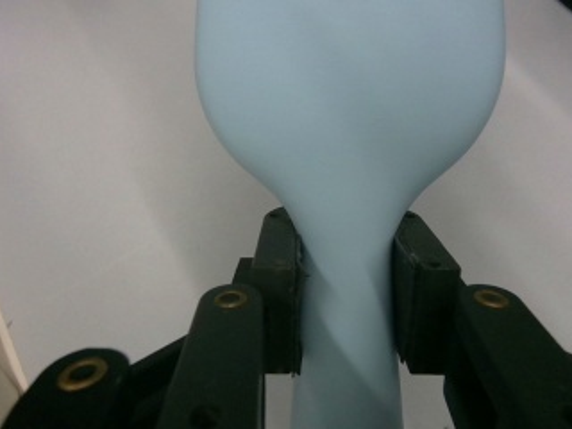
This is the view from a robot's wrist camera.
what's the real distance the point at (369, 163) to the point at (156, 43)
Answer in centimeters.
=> 16.9cm
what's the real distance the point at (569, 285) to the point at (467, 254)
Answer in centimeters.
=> 4.0cm
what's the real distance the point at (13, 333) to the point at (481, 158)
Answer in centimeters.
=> 20.5cm
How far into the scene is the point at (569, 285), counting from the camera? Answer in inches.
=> 5.7in
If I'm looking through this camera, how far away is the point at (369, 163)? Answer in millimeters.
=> 71mm
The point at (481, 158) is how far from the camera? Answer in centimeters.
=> 16.4cm
